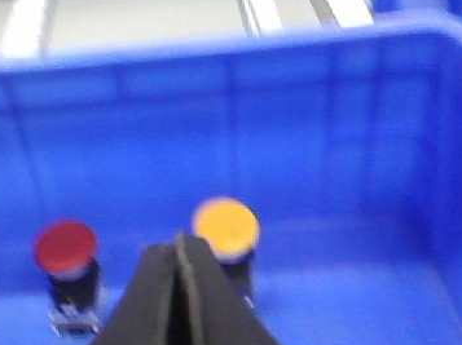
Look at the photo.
From the viewpoint of the camera, is the yellow button to the right or left of the red cap near x=66, y=246? -> Right
Is the red cap near x=66, y=246 slimmer than 0.05 m? -> Yes
